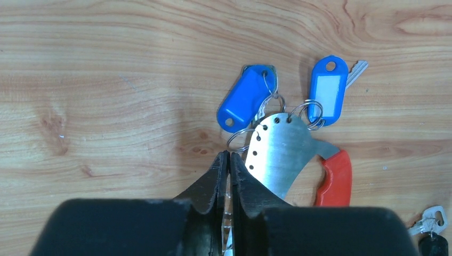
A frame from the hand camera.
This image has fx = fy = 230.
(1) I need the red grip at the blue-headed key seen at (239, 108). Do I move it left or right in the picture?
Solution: left
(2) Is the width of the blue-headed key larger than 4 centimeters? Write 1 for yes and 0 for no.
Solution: 0
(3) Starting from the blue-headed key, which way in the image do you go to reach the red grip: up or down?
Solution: down
